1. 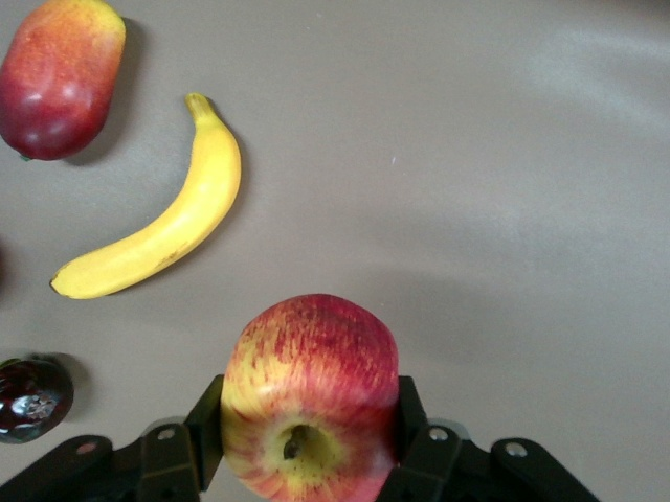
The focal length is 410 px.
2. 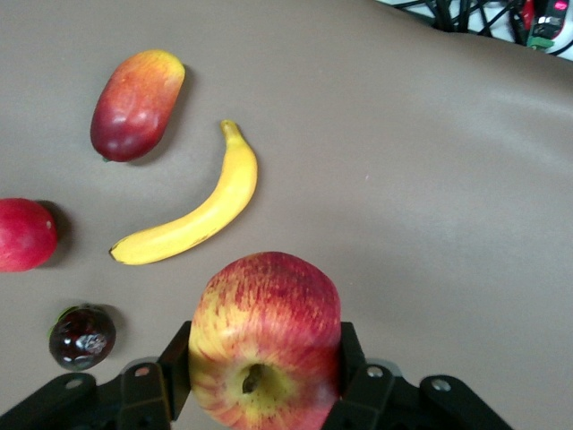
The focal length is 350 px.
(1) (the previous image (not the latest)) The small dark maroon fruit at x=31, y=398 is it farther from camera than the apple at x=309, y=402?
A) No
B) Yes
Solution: B
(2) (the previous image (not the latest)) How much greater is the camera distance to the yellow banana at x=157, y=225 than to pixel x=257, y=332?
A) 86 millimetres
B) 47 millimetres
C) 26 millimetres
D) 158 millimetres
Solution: D
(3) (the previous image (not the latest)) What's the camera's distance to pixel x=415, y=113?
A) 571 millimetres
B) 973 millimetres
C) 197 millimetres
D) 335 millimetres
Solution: D
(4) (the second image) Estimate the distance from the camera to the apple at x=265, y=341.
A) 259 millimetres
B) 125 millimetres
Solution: B
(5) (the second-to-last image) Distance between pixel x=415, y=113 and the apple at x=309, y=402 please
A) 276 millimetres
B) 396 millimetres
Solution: A
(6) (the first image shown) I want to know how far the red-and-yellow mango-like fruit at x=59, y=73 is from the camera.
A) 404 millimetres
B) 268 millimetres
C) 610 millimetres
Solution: B
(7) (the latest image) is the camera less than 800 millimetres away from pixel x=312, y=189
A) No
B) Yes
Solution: B
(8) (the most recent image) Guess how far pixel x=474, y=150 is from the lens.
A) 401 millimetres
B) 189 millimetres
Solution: A
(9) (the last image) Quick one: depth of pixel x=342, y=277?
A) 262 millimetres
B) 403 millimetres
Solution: B
